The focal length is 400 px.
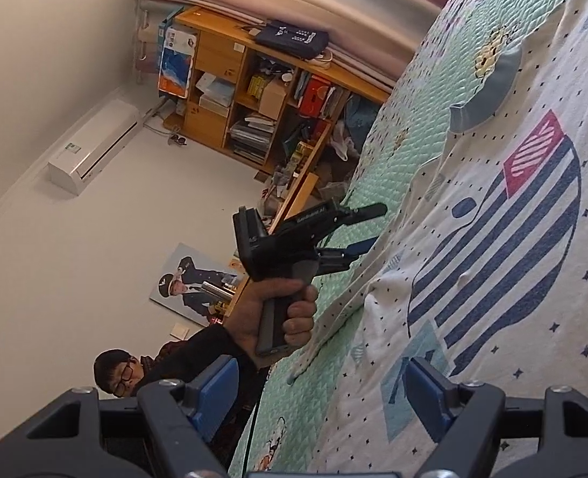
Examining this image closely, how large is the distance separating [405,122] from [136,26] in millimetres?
2838

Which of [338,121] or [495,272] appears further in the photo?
[338,121]

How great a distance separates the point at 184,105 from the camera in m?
2.820

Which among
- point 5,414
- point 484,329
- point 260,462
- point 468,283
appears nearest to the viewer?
point 484,329

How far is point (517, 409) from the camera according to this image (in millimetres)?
74

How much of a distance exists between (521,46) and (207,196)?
2.582 m

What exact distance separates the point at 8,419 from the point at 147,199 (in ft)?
5.458

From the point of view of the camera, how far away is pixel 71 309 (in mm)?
2061

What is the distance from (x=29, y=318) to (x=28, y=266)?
0.339m

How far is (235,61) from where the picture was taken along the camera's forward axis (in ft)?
7.883

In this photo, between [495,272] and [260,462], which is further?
[260,462]

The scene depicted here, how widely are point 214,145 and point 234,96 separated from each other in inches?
19.55

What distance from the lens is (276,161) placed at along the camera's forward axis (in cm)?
288.9

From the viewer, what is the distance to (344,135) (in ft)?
8.298

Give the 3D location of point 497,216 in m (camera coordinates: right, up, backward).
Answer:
(0.127, 0.016, -0.229)

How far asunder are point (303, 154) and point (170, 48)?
1.195m

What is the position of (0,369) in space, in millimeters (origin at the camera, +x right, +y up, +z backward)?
(-1676, -688, -1731)

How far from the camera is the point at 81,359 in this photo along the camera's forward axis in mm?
1938

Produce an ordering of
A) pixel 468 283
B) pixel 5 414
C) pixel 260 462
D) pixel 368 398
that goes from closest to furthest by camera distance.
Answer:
pixel 468 283 → pixel 368 398 → pixel 260 462 → pixel 5 414

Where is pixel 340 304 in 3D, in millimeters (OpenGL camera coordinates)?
(60, -85, -519)

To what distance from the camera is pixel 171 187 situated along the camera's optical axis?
269.7cm

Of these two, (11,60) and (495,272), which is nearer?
(495,272)

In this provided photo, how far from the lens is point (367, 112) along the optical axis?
2377 mm
